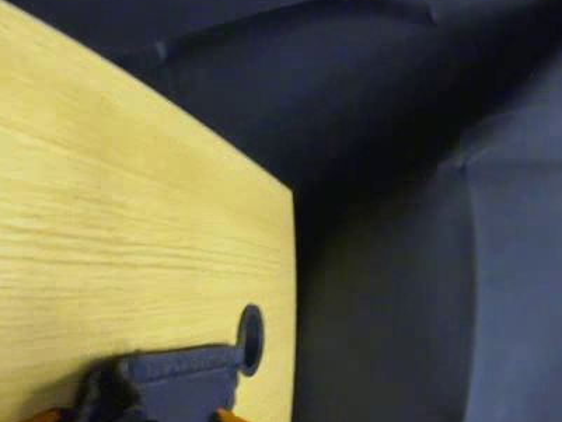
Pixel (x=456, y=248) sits 40.6 cm from the camera.
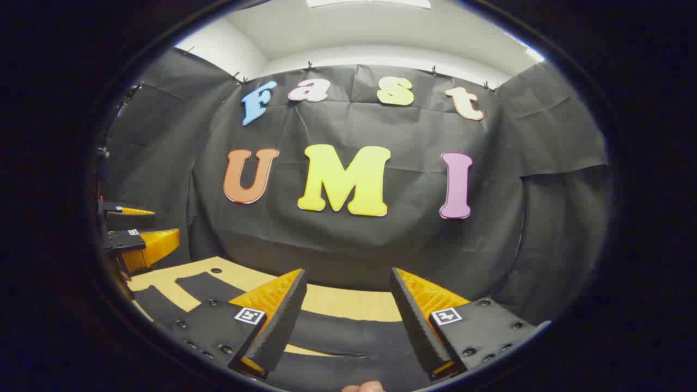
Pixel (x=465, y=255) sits 62.3 cm from the camera.
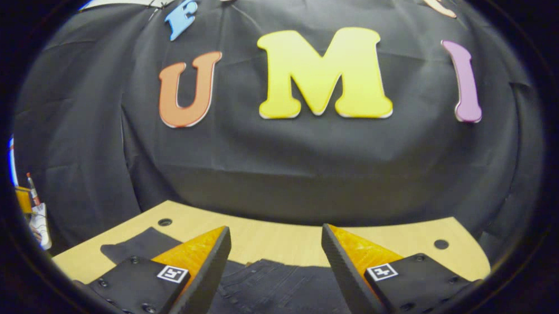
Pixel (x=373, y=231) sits 47.5 cm from the camera.
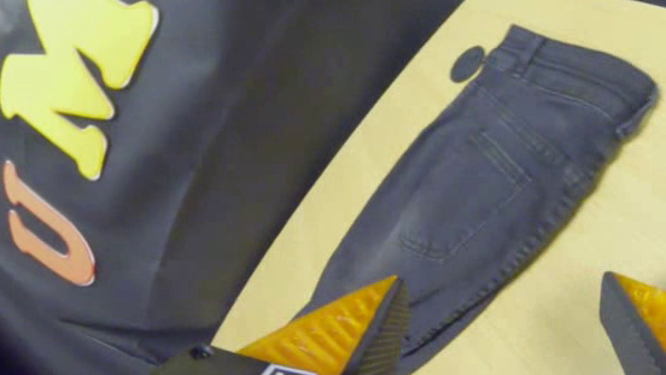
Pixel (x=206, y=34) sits 49.3 cm from the camera.
